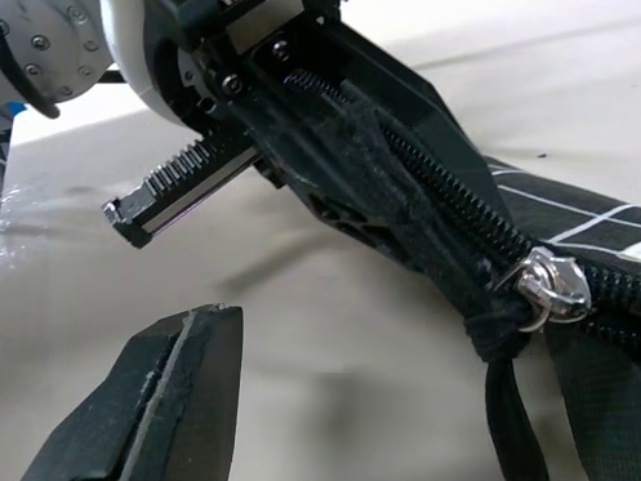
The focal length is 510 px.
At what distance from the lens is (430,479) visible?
4.78 inches

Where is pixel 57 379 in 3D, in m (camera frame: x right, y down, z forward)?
(-0.089, 0.048, 0.173)

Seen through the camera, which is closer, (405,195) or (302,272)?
(405,195)

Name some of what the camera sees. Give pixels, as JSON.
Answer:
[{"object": "dangling black cord", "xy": [504, 410]}]

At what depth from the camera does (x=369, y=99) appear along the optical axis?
0.111 meters

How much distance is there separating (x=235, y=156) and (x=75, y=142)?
176 mm

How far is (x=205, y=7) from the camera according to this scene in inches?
4.28

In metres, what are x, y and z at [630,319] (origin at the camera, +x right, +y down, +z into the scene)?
(0.043, 0.011, 0.068)

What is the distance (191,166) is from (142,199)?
0.053 feet

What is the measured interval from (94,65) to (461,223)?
16.2 centimetres

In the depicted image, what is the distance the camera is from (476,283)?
0.264 ft

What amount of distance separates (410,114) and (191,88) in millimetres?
59

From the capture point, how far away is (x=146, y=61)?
12.9 centimetres

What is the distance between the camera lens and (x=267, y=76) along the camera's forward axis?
12.3cm

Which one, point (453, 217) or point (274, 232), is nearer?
point (453, 217)

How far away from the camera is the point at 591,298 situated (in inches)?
2.76

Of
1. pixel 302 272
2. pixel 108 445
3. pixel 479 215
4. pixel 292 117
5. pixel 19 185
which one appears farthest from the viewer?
pixel 19 185

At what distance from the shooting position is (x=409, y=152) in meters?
0.094
